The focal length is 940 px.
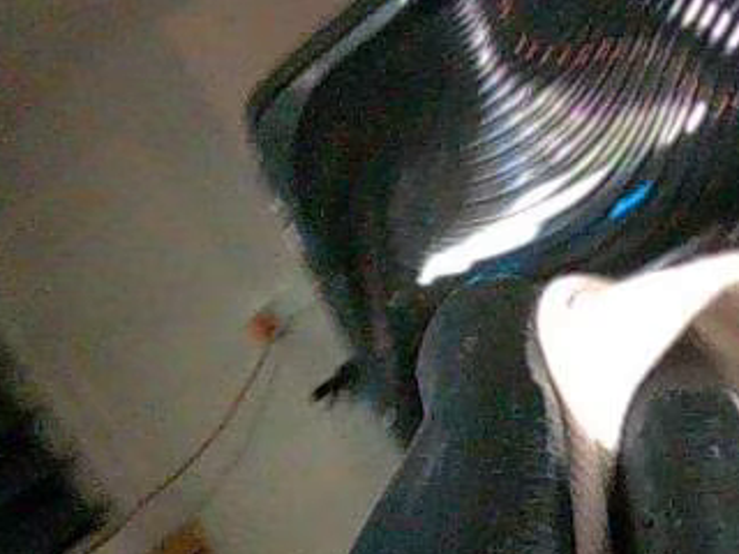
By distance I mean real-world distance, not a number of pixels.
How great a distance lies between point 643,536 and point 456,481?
14mm

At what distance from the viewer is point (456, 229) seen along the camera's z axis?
2.602 ft

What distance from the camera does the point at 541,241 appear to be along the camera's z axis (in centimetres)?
75.5

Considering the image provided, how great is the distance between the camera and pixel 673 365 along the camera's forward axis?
0.08 m

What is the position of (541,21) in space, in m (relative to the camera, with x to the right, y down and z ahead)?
(0.138, -0.206, 0.741)

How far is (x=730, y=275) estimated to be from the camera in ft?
0.29

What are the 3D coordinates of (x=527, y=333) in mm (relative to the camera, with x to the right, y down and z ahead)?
(14, 5, 79)

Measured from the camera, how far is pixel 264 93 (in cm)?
88.4

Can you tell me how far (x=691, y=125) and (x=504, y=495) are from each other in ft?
2.23

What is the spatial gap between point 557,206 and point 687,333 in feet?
2.21

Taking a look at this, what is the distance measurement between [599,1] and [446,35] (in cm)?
13.5

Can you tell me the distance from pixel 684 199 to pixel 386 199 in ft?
0.86

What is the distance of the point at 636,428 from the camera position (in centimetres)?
7.3

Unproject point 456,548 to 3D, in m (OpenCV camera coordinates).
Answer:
(0.006, 0.018, 0.061)

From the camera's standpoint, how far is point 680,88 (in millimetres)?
688

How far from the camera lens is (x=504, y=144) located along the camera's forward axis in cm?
76.5

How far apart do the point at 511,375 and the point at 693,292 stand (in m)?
0.02

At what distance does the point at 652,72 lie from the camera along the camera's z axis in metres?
0.70
